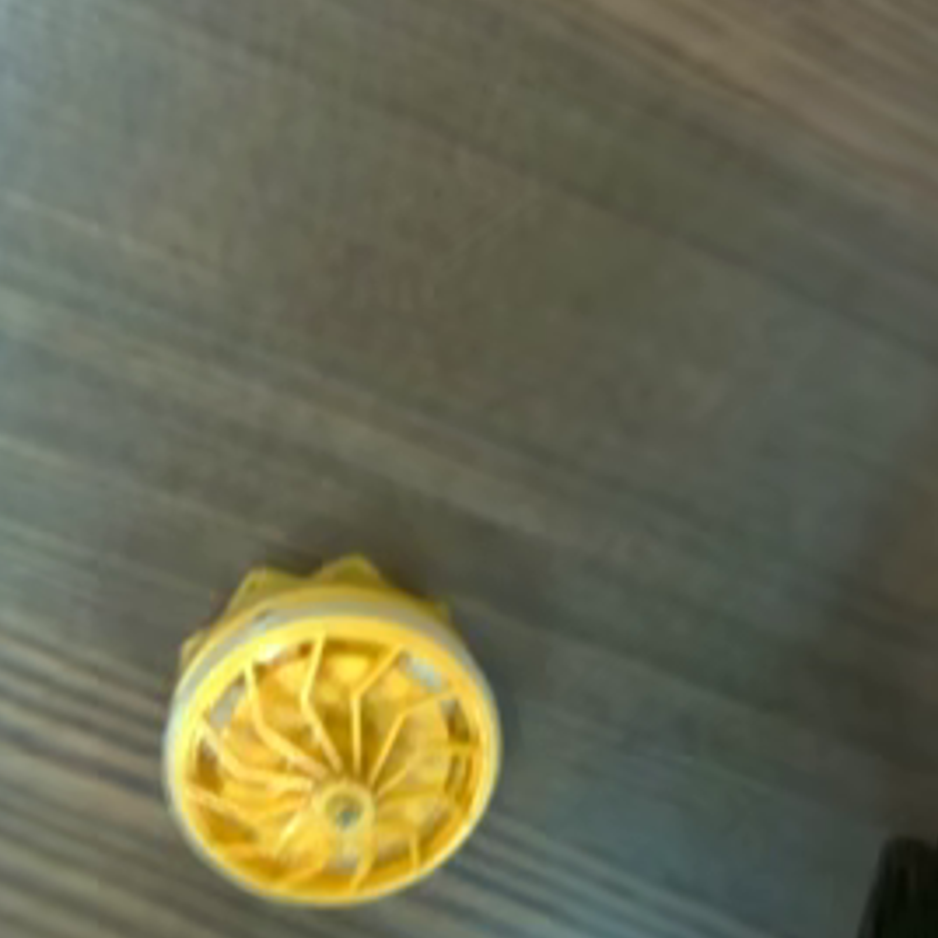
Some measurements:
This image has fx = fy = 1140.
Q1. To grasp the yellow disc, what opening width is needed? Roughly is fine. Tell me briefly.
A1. roughly 52 millimeters

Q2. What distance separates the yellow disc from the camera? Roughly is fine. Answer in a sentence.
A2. I'd estimate 170 millimeters.

